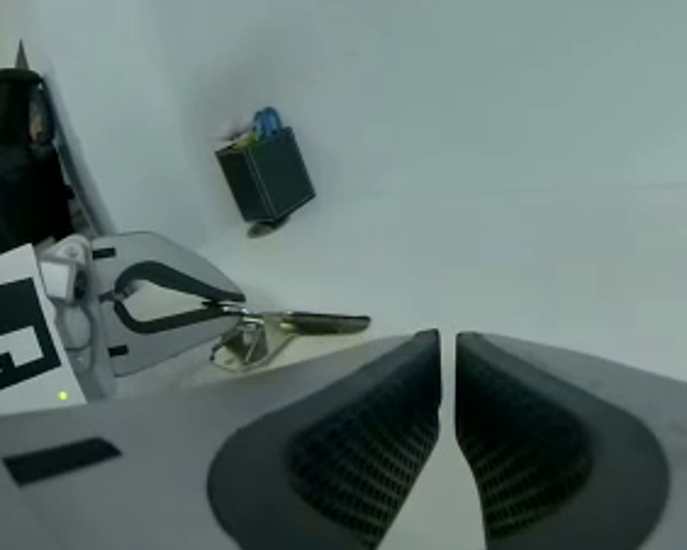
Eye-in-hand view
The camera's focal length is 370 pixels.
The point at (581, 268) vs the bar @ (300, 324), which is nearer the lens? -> point at (581, 268)
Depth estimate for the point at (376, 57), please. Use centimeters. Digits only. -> 37.7
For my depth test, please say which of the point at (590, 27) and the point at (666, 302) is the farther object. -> point at (590, 27)
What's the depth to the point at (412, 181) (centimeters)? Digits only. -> 45.7
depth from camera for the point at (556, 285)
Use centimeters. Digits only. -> 25.1
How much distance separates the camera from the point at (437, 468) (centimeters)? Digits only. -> 19.6
